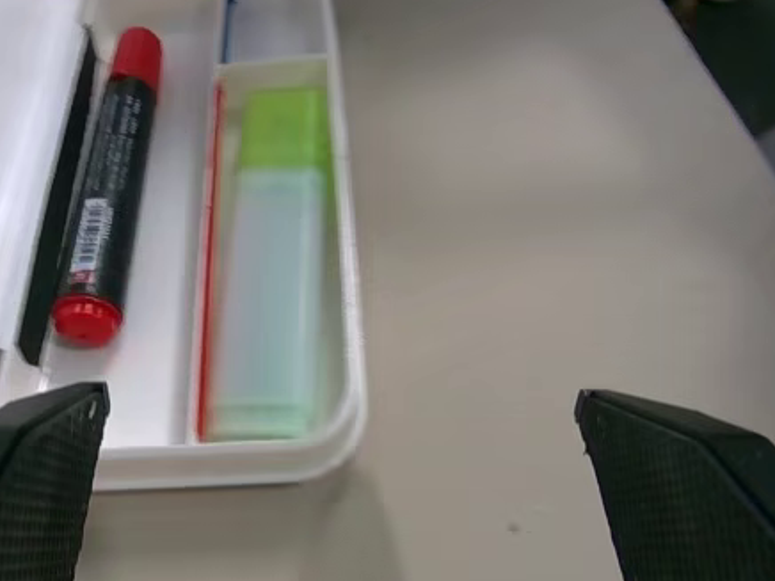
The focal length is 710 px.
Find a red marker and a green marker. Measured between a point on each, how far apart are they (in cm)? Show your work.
Red marker: pixel (96, 185), depth ≈ 20.1 cm
Green marker: pixel (272, 265), depth ≈ 18.7 cm
Difference in the image plane ≈ 5.7 cm
Depth difference = 20.1 − 18.7 = 1.4 cm
Total distance = √(difference in the image plane² + depth difference²) = √(5.7² + 1.4²) = 5.9 cm
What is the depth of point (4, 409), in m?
0.087
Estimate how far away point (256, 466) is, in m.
0.158
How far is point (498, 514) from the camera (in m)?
0.153
